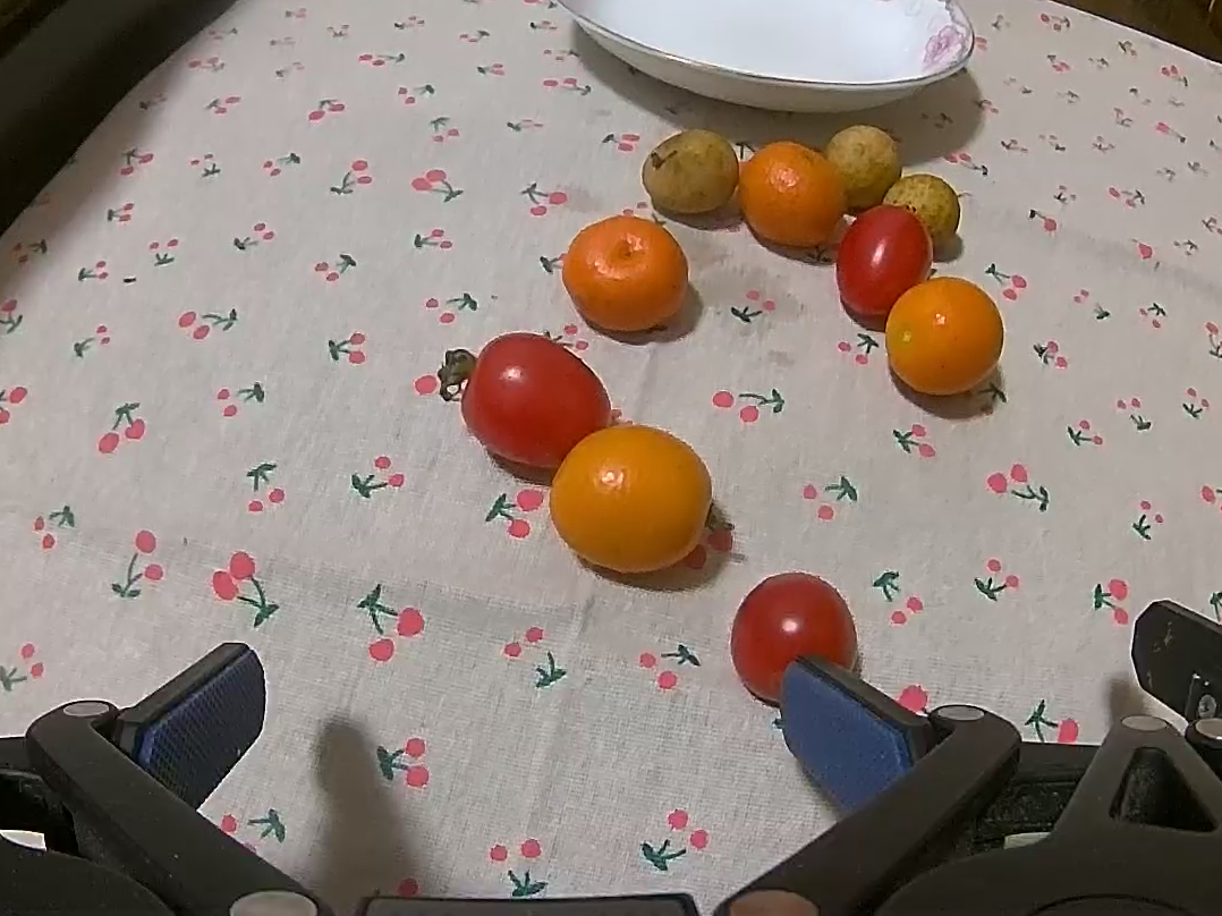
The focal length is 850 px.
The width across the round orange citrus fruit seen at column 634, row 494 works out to 34 mm.
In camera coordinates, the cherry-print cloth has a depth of 222 mm.
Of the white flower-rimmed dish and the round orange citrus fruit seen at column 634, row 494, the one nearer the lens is the round orange citrus fruit.
